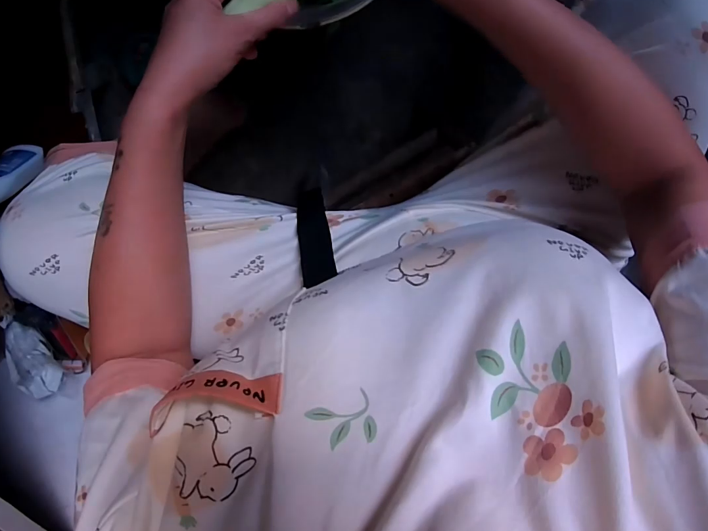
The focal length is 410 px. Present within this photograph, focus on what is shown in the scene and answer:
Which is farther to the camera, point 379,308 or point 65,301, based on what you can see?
point 65,301

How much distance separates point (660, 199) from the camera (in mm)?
202

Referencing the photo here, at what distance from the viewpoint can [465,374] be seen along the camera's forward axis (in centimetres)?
18.0

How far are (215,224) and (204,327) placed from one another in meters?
0.098

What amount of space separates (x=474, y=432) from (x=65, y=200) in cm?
34.9

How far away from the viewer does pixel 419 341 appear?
19.9cm

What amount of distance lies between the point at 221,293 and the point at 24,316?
528 mm

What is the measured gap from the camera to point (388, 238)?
34.2 centimetres

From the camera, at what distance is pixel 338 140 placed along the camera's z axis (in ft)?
2.404

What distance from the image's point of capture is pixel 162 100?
9.38 inches

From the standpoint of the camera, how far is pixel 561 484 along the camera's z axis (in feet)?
0.434

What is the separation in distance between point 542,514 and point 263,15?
346 millimetres

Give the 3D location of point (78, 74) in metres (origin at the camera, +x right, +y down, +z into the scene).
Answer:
(-0.405, -0.313, 0.469)

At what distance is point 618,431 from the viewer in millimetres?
125

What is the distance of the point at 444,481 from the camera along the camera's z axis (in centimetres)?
15.5

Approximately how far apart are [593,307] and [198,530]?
8.33 inches

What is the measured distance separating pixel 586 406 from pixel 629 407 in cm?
2.8

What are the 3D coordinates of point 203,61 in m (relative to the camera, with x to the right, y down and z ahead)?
(-0.098, -0.146, 0.244)

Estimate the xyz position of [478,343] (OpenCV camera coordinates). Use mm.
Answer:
(60, 35, 184)
